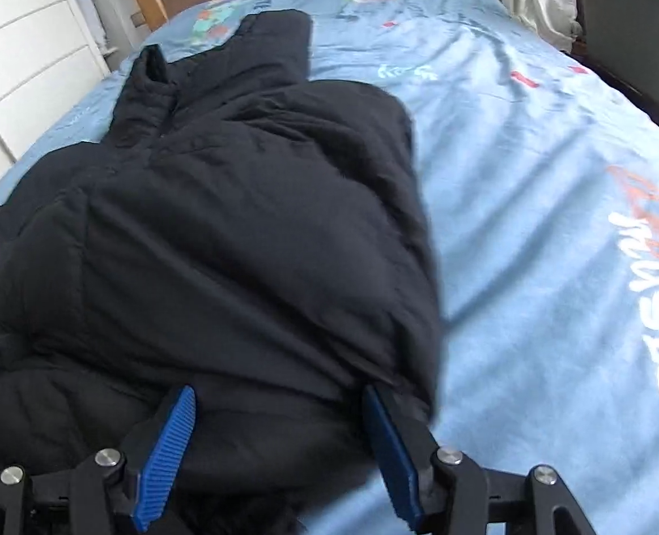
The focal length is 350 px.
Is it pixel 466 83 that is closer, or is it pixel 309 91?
pixel 309 91

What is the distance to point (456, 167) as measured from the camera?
24.4 cm

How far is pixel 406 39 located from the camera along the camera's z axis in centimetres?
51.1

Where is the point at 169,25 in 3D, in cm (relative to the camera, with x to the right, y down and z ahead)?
(-59.9, -101.8, 106.1)

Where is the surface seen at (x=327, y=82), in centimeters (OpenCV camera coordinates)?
(0.2, -11.4, 19.4)

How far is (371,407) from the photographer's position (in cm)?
10.3

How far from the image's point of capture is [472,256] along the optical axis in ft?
0.61

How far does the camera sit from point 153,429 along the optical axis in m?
0.08

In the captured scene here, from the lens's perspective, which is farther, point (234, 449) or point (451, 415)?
point (451, 415)

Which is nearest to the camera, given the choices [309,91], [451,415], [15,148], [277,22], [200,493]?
[200,493]

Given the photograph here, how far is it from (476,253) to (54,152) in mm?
441

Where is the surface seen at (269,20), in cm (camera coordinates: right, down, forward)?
(-5.6, -28.6, 32.1)

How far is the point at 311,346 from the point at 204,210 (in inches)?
2.35

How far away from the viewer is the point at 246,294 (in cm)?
11.2

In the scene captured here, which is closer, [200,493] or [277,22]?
[200,493]

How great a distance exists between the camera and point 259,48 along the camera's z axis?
1.015ft

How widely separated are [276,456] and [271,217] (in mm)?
80

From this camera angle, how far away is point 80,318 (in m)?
0.11

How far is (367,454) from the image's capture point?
0.11 meters

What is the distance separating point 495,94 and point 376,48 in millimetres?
251

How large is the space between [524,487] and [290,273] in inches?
3.70

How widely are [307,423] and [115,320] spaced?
7.8 centimetres

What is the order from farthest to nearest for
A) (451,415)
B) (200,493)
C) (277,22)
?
(277,22) > (451,415) > (200,493)
